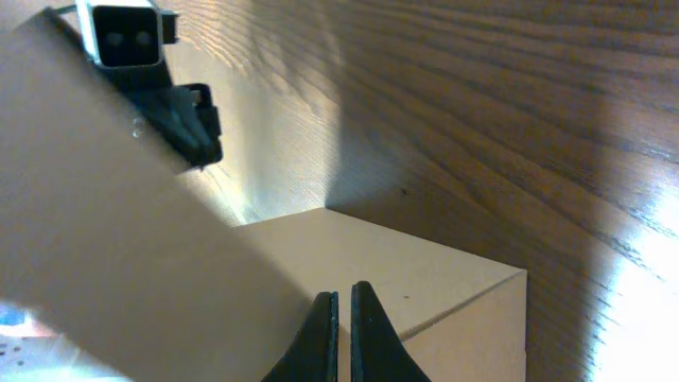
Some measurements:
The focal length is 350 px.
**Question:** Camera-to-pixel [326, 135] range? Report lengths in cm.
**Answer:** Approximately 30 cm.

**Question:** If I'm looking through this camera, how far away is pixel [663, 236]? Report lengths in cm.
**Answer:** It's about 12 cm away.

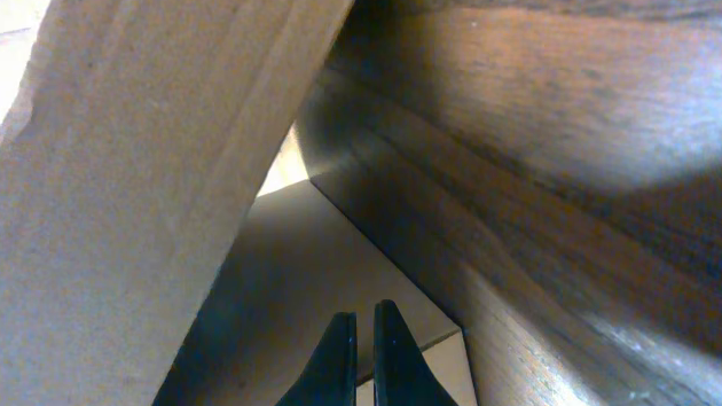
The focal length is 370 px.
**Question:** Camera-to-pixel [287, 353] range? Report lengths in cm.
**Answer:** Approximately 12 cm.

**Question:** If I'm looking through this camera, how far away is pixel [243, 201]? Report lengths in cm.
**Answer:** It's about 7 cm away.

